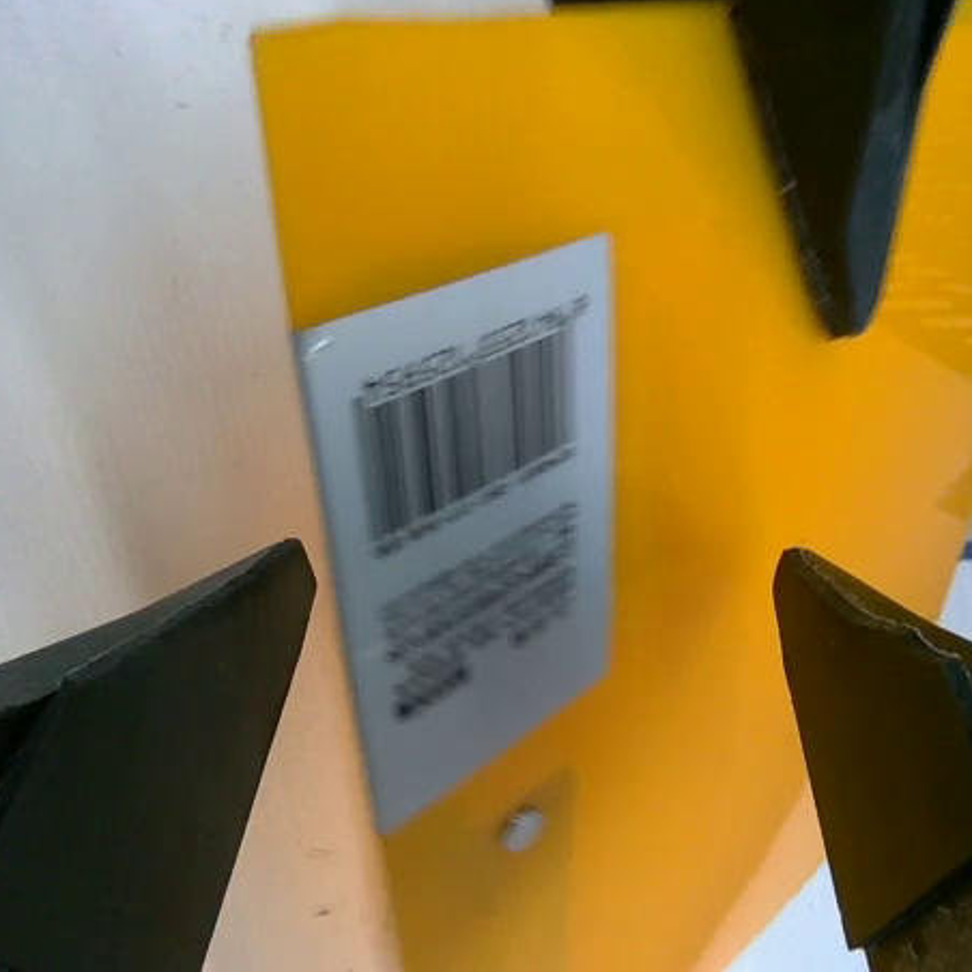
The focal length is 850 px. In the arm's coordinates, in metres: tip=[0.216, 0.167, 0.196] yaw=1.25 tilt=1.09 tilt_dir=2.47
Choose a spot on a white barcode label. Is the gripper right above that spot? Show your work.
White barcode label: pixel (459, 396)
Spot straight below the gripper: (541, 562)
Offset right in the picture ≈ -0.032 m
Offset up in the picture ≈ 0.021 m
Picture right, in the arm's axes = (cos(yaw), sin(yaw)) = (cos(1.25), sin(1.25)) = (0.315, 0.949)
Picture up, in the arm's axes = (-sin(yaw), cos(yaw)) = (-0.949, 0.315)
Move = offset right × picture right + offset up × picture up = -0.032 × (0.315, 0.949) + 0.021 × (-0.949, 0.315) = (-0.030, -0.024) m
Target = tip + move = (0.216, 0.167) + (-0.030, -0.024) = (0.186, 0.143) m
Length of the move = √((-0.030)² + (-0.024)²) = 0.038 m
Lined up (within 0.02 m)? 0.038 ≥ 0.02, so no
